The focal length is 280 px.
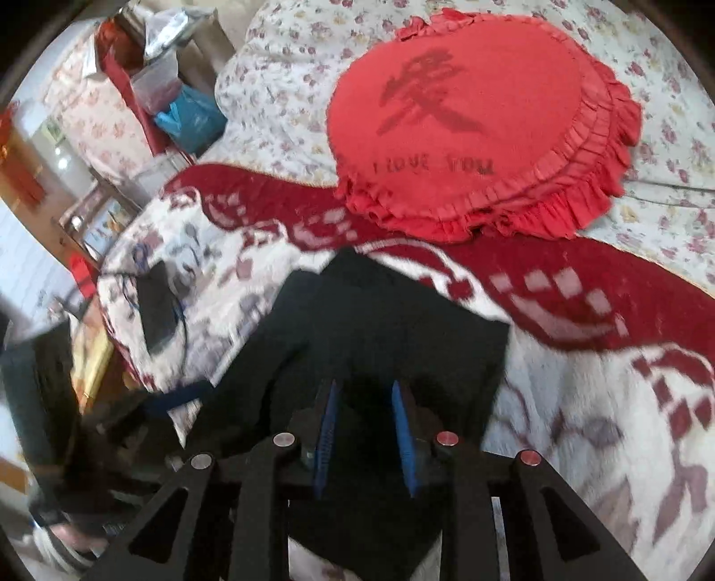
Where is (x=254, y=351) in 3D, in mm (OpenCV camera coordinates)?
(-75, 24, 188)

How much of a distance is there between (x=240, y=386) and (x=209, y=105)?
3.536 feet

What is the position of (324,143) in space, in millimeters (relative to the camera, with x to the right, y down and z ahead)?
(-65, -324, 437)

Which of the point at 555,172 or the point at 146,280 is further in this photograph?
the point at 146,280

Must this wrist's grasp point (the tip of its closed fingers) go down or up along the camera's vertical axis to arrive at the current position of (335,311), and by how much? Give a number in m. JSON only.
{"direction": "up", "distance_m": 0.041}

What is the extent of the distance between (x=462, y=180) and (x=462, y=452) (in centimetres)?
24.1

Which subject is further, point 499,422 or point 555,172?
point 555,172

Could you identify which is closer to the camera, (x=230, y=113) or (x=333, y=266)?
(x=333, y=266)

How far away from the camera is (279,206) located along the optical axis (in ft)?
1.41

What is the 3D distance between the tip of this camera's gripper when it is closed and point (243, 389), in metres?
0.09

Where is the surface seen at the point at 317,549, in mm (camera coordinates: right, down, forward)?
(-28, 156, 136)

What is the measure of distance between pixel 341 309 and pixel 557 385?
154mm

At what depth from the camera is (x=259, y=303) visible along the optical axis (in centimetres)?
28.6

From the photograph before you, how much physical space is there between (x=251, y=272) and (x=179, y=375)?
6.47 inches

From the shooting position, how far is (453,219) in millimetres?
247

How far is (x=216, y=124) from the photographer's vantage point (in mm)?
749

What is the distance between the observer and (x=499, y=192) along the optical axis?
215 mm

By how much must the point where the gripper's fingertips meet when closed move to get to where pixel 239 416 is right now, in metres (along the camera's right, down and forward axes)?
(-0.081, 0.030, 0.034)

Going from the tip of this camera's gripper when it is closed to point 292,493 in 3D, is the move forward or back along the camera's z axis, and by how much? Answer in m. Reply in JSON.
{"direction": "back", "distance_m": 0.065}

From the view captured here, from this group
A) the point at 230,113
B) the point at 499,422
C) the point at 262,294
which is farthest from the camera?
the point at 230,113

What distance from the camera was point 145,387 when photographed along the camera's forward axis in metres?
0.36

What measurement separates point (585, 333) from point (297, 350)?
201 mm

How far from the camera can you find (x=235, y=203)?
17.35 inches

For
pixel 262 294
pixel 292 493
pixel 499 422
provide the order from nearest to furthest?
1. pixel 292 493
2. pixel 499 422
3. pixel 262 294

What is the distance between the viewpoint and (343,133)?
0.30 m

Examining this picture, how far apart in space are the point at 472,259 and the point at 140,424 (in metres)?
0.30

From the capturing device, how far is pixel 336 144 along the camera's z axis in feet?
1.04
